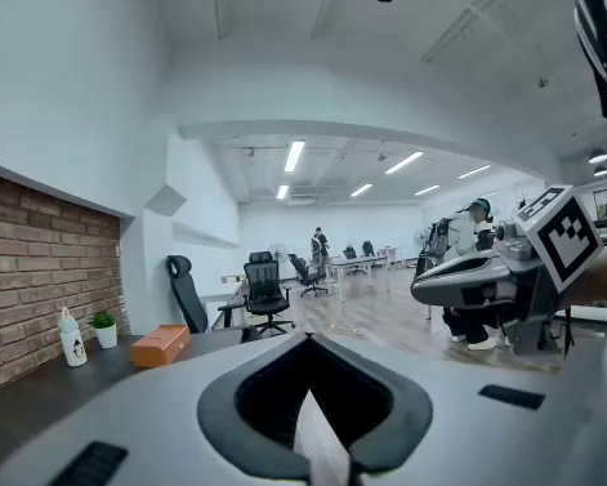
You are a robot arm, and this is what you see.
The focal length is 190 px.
**Does the orange box at pixel 161,346 appear closer to the camera than point 474,105 in this picture?**
yes

**Estimate the true distance between the orange box at pixel 161,346 and point 169,168. Give it in feet. A rough figure will do.**
4

**Depth estimate for point 169,168, please. Give it in feet. A rough figure will do.**
4

**Checking: how far is point 237,246 from my camera right now? Give it in feet. A rough figure will do.**
16

**camera to point 433,139 distance pls
Give it in feet. A rough figure will do.**
6

**Between point 295,236 and point 485,266, what's the distance? Give it in feet. A rough figure will do.**
16

**What's the straight distance from point 433,139 over to point 237,246? Give it in feet. A rough figure will do.**
15

